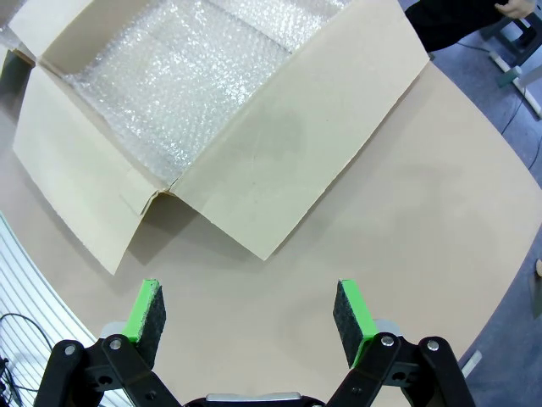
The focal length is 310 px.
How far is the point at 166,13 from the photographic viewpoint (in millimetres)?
359

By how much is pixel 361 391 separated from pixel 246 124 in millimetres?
239

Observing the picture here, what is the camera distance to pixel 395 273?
349mm

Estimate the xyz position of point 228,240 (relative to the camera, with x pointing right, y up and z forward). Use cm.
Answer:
(-5.0, -3.6, 35.2)

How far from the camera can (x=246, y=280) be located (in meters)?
0.349

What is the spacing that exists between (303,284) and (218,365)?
14.9cm

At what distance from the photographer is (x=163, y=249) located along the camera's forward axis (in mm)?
351

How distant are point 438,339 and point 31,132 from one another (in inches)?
16.70

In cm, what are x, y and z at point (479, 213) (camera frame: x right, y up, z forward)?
(28.6, -0.5, 35.3)

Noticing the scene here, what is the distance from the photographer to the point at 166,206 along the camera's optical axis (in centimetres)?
35.4

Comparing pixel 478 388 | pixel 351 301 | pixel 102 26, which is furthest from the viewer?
pixel 478 388

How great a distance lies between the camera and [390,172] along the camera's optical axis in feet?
1.167

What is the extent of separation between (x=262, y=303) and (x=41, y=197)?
345 millimetres

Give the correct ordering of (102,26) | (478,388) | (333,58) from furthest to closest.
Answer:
(478,388) > (102,26) > (333,58)

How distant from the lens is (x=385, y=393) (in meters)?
0.341

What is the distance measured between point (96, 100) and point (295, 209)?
30.4 centimetres

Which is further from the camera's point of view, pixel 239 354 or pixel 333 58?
pixel 239 354

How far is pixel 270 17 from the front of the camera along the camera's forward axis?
362 millimetres

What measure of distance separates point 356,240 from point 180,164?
22.6cm

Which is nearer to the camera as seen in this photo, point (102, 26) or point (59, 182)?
point (59, 182)

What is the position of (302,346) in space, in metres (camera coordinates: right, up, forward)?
(0.038, -0.166, 0.345)

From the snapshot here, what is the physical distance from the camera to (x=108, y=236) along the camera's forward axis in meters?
0.285

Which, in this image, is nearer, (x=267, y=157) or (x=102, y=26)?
(x=267, y=157)
